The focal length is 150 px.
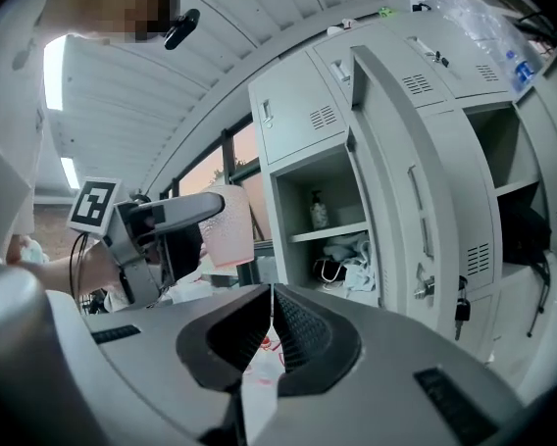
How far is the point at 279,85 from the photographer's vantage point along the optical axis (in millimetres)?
420

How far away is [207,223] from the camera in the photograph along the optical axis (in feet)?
0.545

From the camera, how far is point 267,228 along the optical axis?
1.482 m

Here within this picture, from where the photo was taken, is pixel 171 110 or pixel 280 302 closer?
pixel 280 302

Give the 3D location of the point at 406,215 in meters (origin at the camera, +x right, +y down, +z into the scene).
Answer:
(0.166, -0.008, 0.160)

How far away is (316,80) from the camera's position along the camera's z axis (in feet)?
1.151

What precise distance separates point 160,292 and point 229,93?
1819 mm

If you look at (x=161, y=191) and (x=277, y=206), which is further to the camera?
(x=161, y=191)

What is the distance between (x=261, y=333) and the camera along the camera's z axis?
9.2 cm

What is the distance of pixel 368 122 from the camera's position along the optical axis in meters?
0.191

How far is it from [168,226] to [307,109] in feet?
1.560

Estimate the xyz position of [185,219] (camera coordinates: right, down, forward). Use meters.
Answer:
(-0.094, -0.003, 0.135)

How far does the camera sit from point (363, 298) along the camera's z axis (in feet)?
1.242

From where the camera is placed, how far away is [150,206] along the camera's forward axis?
0.123 metres

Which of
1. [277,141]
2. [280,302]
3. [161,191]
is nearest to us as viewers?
[280,302]

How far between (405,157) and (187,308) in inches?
8.94

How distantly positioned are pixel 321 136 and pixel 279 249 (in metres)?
0.346
